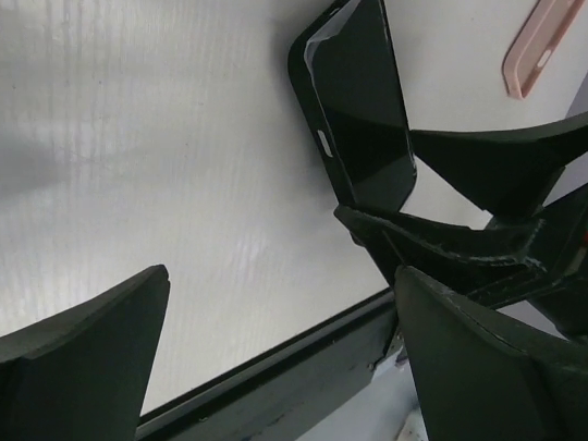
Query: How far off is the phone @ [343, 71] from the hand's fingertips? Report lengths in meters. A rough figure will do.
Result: 0.12 meters away.
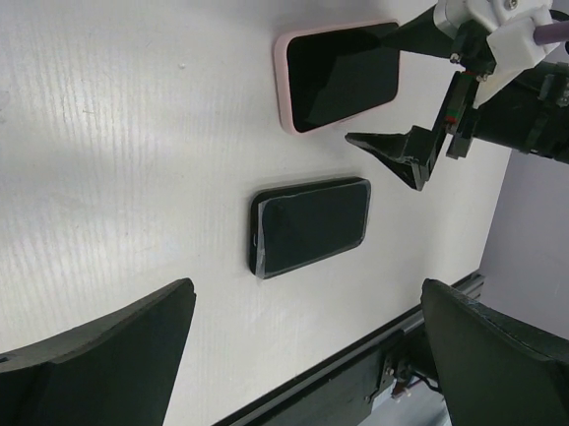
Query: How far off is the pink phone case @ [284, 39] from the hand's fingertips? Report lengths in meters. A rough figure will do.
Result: 0.20 meters away.
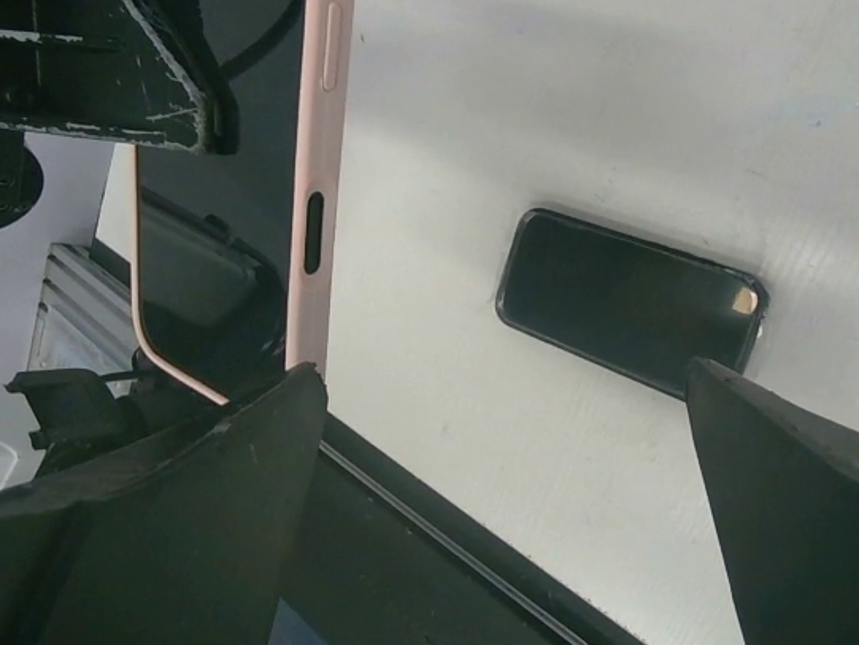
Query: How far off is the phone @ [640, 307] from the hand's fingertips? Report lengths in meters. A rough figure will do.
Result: 0.21 meters away.
